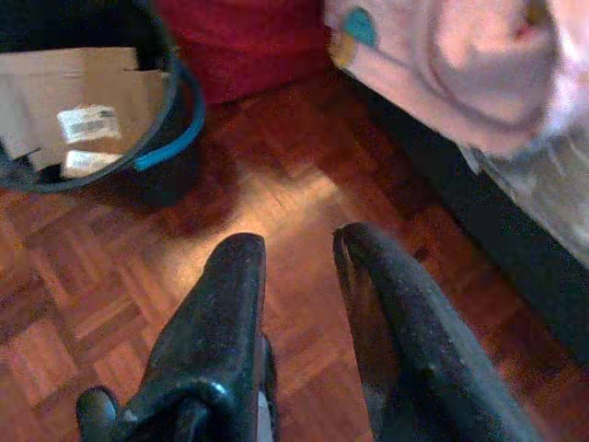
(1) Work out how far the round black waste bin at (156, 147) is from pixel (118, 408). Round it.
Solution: 18 inches
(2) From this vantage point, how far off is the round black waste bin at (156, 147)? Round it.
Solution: 21 inches
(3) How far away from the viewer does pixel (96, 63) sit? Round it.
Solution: 24 inches
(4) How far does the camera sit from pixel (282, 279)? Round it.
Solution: 28 inches
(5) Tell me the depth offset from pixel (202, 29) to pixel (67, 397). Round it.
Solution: 5 inches
